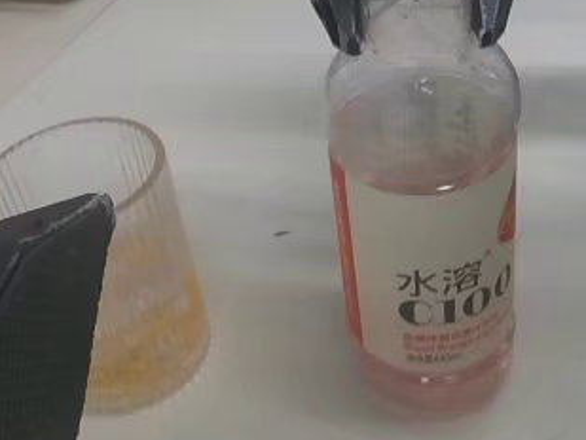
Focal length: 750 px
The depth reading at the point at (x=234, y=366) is 30.7 cm.
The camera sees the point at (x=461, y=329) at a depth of 24.8 cm.
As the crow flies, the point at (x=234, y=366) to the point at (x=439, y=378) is 8.7 cm.
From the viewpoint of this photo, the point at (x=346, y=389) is 28.9 cm away.
